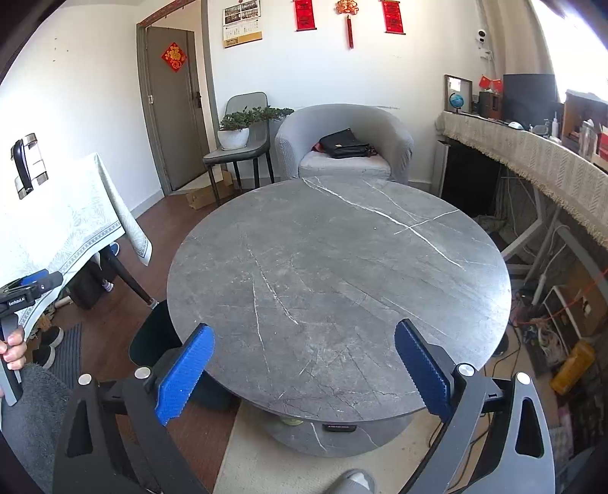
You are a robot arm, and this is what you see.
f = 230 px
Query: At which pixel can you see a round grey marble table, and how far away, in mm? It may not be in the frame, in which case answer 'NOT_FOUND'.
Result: 334,258, 275mm
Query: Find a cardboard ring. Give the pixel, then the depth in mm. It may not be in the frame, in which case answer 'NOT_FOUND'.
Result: NOT_FOUND
